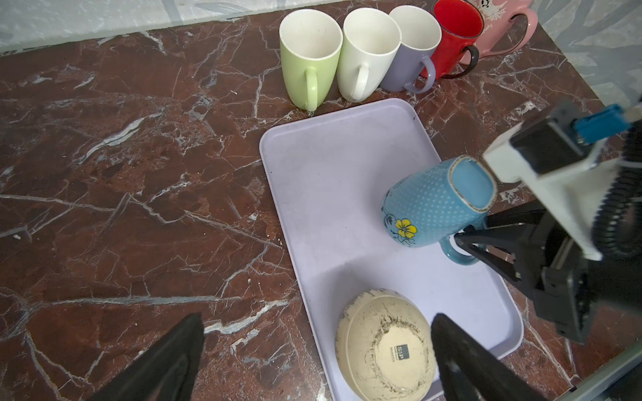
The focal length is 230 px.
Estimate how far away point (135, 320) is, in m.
0.264
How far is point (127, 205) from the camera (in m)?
0.301
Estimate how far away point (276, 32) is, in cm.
42.2
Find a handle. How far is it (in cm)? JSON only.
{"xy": [471, 47], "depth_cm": 35.4}
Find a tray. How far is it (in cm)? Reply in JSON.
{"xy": [335, 157], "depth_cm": 35.4}
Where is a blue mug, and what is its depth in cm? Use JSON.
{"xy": [442, 199], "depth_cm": 21.8}
